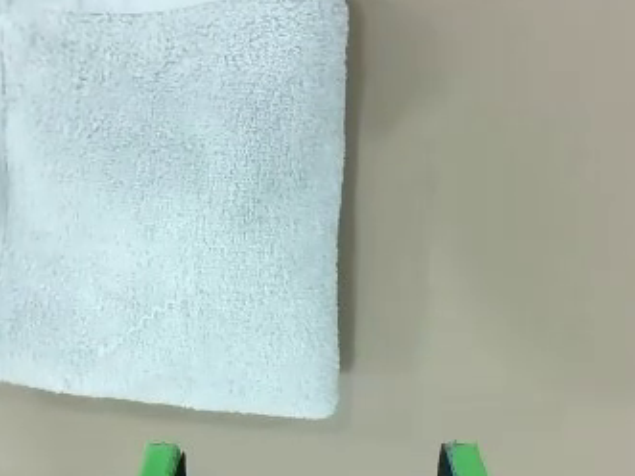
In this image, the depth of the surface at column 620, row 27 is roughly twenty-five centimetres.
The picture puts the surface at column 451, row 227 at a depth of twenty-eight centimetres.
Straight-line distance, the folded cream-white towel at column 164, row 179 to the surface at column 121, row 118: three centimetres.
The range from the camera to the folded cream-white towel at column 164, row 179 is twenty-eight centimetres.
